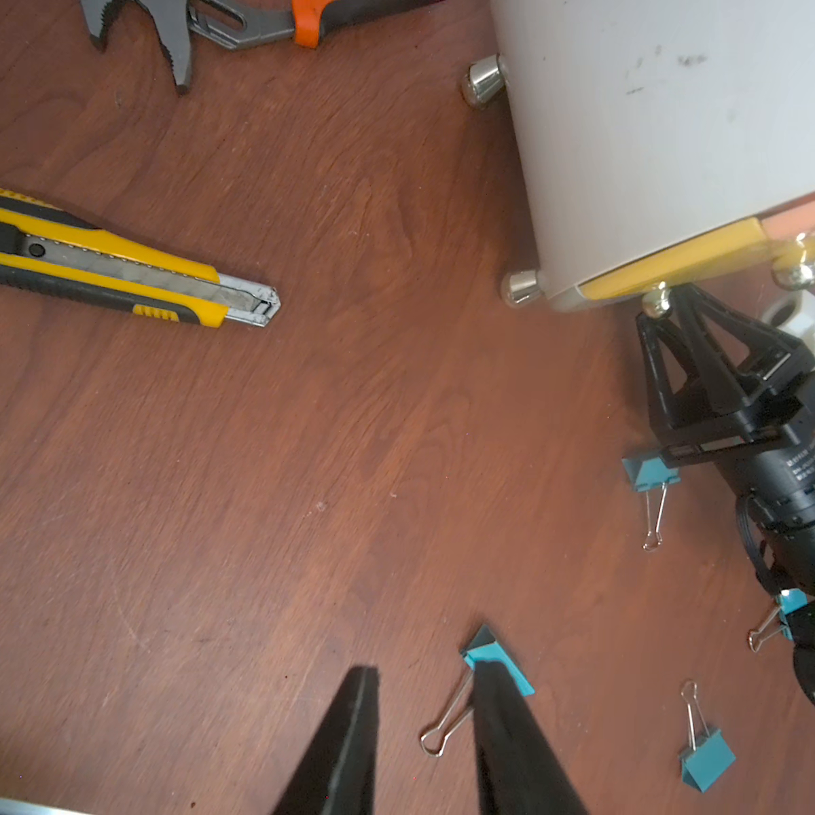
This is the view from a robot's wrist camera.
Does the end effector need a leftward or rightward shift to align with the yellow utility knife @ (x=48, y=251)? left
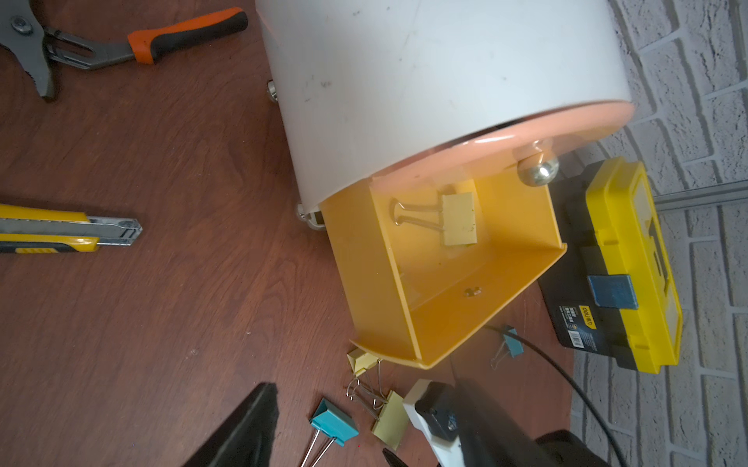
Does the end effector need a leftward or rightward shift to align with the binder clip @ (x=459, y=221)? right
